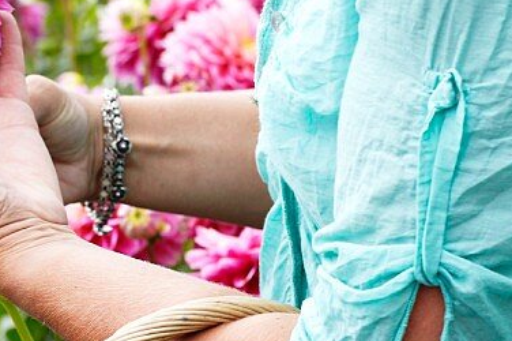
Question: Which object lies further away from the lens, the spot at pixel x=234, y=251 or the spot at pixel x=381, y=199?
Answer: The spot at pixel x=234, y=251.

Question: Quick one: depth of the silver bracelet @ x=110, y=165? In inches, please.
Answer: Approximately 49 inches.

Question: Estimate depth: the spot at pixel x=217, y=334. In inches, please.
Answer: Approximately 39 inches.

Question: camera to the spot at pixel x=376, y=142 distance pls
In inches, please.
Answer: Approximately 36 inches.

